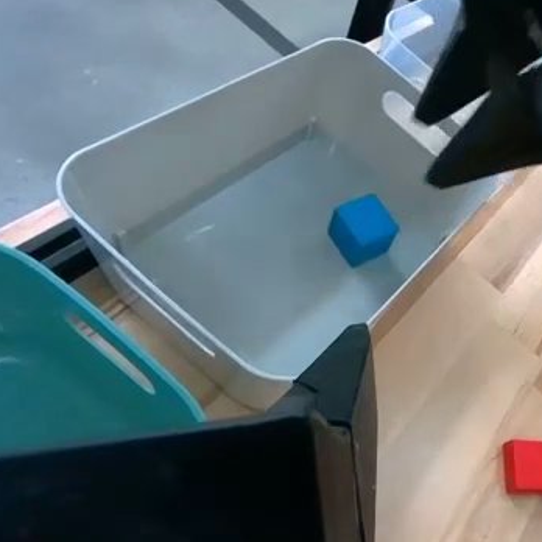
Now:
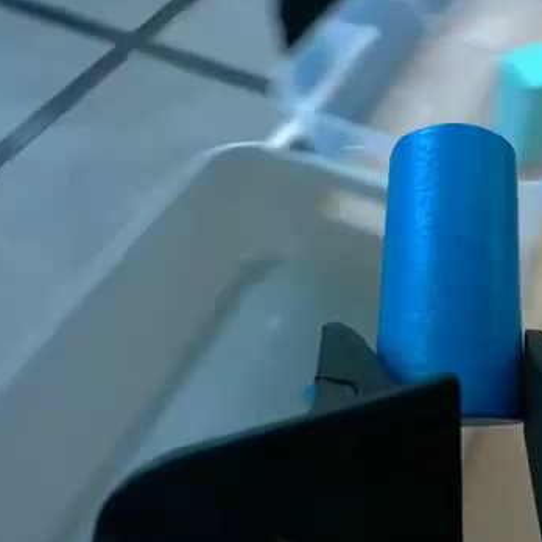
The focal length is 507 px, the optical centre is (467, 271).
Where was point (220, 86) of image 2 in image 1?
[221, 6]
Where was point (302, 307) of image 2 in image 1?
[332, 168]
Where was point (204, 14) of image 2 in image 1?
out of view
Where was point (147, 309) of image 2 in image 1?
[258, 111]
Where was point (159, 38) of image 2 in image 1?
out of view
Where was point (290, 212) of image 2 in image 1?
[359, 99]
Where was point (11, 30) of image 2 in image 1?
out of view
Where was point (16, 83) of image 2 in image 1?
out of view
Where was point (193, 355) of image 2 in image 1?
[254, 162]
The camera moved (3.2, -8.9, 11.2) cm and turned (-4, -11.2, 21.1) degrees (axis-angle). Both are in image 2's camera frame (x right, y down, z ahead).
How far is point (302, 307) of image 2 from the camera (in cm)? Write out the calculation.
In image 1: (332, 168)
Lens distortion: small
With the camera's turn undone = (332, 168) rotated by (4, 11.2, -21.1) degrees = (398, 173)
Parallax in y = 173 − 307 = -134 px
Pixels from centre = 173 − 271 = -98 px
Depth = (focal length × move down − pixels from centre × move ahead) / parallax = (507 × (-8.9) − (-98) × 11.2) / (-134) = (-4512.3 − (-1097.6)) / (-134) = -3414.7 / (-134) = 25.5 cm
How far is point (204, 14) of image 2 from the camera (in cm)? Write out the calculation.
In image 1: out of view, so can't triangulate
Depth ≈ 169.2 cm
